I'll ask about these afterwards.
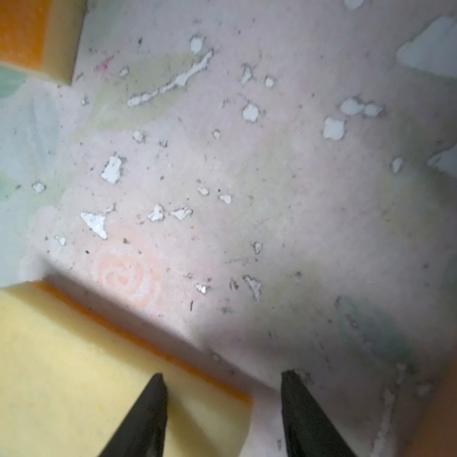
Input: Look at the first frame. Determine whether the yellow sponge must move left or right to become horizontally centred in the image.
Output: right
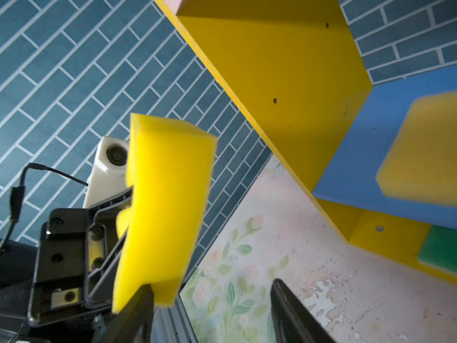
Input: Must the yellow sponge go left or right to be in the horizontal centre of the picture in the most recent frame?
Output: left
